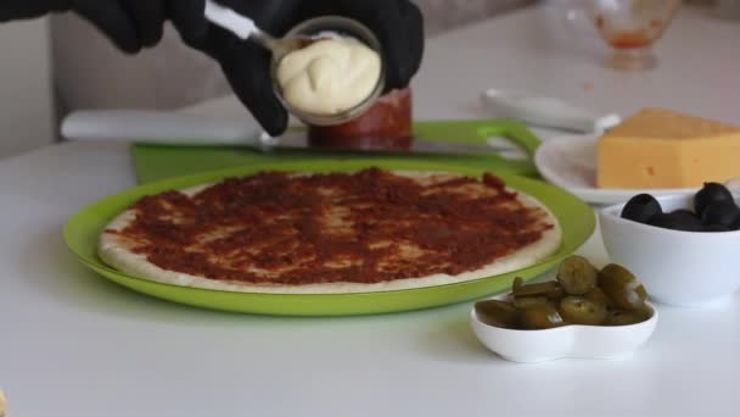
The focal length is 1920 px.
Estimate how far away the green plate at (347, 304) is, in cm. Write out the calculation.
Edge pixels: (63, 238), (591, 238)
Actual span: about 29.2 cm
Span in the image = 591 - 63 = 528 px
Depth = focal length * actual span / span in the image = 1920 * 29.2 / 528 = 106.2 cm
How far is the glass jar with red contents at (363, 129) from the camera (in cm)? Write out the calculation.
Edge pixels: (307, 126), (412, 126)
Actual span: about 7.4 cm
Span in the image = 412 - 307 = 105 px
Depth = focal length * actual span / span in the image = 1920 * 7.4 / 105 = 135.3 cm
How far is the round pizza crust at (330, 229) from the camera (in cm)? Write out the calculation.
Edge pixels: (99, 238), (561, 226)
Actual span: about 26.0 cm
Span in the image = sqrt((561 - 99)^2 + (238 - 226)^2) = 462 px
Depth = focal length * actual span / span in the image = 1920 * 26.0 / 462 = 108.1 cm
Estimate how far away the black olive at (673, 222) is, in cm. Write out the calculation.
Edge pixels: (649, 222), (703, 227)
Actual span: about 2.9 cm
Span in the image = sqrt((703 - 649)^2 + (227 - 222)^2) = 54 px
Depth = focal length * actual span / span in the image = 1920 * 2.9 / 54 = 103.1 cm
